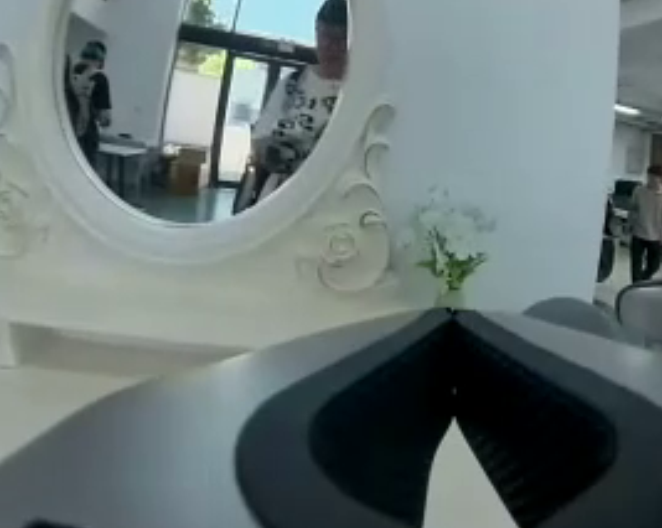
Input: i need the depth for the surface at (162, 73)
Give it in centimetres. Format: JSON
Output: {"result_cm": 45}
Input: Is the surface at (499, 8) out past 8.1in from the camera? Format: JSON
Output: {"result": true}
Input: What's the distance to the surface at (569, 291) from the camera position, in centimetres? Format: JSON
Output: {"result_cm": 72}
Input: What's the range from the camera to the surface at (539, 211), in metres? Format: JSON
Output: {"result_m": 0.63}
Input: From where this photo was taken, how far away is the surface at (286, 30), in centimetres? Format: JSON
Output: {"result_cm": 46}
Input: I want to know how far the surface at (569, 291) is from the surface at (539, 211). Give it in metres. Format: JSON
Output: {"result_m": 0.22}
